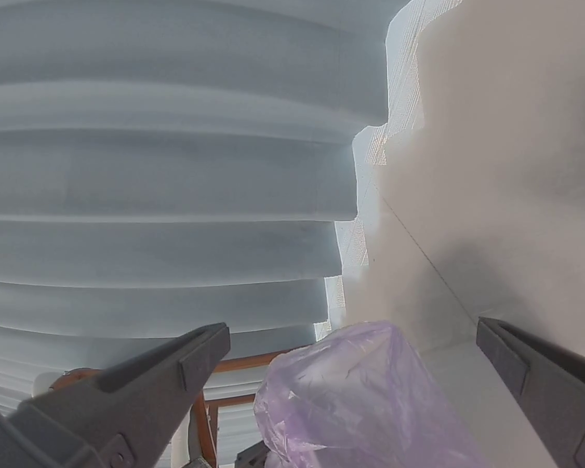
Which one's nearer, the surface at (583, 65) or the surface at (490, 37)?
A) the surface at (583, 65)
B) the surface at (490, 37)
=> A)
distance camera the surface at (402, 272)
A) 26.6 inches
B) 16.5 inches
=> B)
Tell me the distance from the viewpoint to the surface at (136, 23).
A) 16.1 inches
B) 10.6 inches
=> B)
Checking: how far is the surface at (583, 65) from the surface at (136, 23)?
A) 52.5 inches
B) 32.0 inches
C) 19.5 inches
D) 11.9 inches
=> C)
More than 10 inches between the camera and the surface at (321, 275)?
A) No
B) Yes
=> B)
